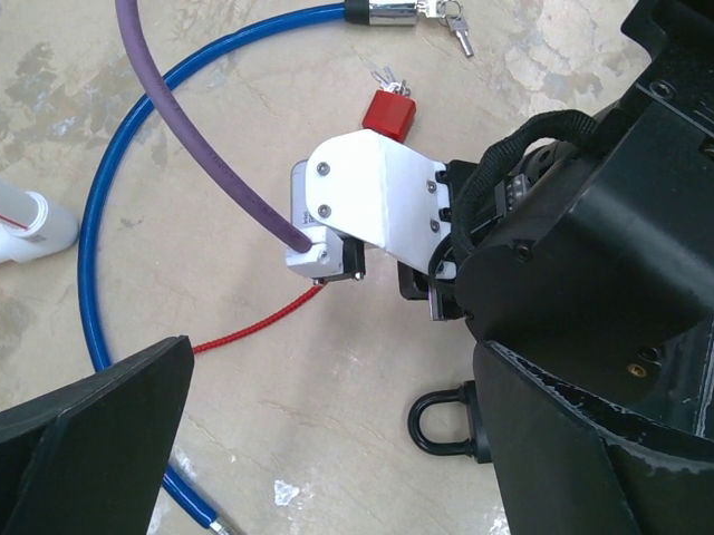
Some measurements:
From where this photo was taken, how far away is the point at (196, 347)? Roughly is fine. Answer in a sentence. From the viewpoint of this photo, the point at (196, 347) is 34 centimetres away.
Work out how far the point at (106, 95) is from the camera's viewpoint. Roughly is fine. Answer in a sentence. The depth of the point at (106, 95) is 40 centimetres.
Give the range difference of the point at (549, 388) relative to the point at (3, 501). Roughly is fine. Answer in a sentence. Seen from the camera, the point at (549, 388) lies further off than the point at (3, 501) by about 3 centimetres.
